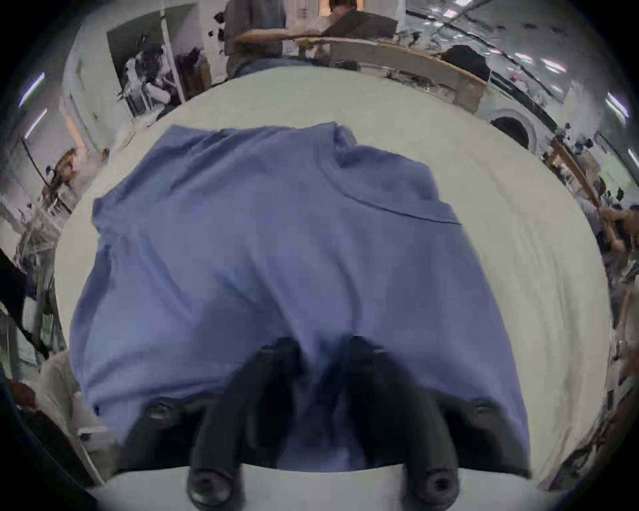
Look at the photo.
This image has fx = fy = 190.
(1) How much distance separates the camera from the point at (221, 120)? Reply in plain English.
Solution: From the lens, the point at (221, 120) is about 22.8 centimetres away.
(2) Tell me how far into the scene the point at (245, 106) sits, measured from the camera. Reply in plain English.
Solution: The distance between the camera and the point at (245, 106) comes out to 25.3 centimetres.
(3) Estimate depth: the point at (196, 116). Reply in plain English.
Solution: Looking through the camera, the point at (196, 116) is about 25.5 centimetres away.
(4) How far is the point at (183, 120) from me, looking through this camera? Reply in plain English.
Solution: The z-distance from the camera to the point at (183, 120) is 25.8 centimetres.
